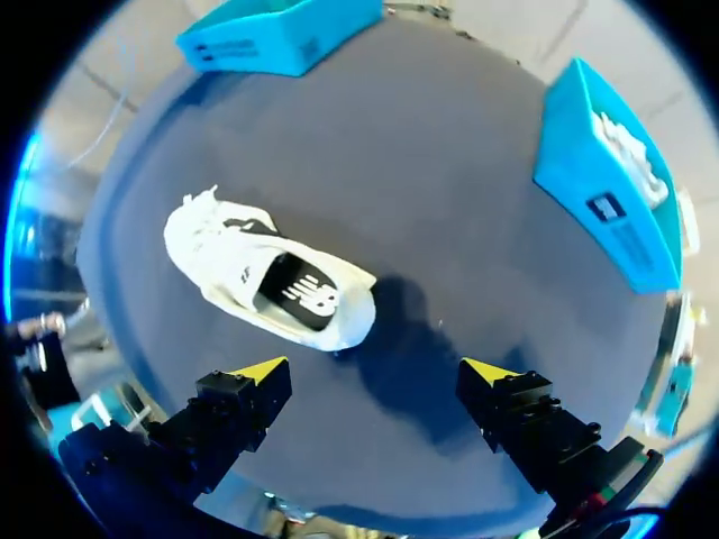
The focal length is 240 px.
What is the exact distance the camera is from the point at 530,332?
262 mm

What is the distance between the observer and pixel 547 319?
26.4cm

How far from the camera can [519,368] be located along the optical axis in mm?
259

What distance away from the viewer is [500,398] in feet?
0.225

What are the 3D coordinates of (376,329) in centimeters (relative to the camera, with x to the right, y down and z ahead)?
(0.1, 6.0, 26.1)

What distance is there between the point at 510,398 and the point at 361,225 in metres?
0.235

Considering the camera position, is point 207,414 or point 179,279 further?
point 179,279

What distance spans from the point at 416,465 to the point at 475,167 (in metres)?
0.419

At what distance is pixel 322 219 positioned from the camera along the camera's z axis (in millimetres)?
267

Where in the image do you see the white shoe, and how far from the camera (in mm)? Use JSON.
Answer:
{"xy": [271, 286], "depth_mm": 218}

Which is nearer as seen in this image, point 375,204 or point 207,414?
point 207,414

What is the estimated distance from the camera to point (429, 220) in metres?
0.268

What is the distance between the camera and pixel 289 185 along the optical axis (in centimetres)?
26.9

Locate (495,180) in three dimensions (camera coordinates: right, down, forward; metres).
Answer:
(0.163, -0.131, 0.273)

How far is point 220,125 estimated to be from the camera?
0.895ft

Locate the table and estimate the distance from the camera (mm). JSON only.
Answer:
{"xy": [472, 202], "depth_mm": 270}

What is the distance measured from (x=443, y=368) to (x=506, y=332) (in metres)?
0.093

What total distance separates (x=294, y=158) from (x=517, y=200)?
30.5 cm
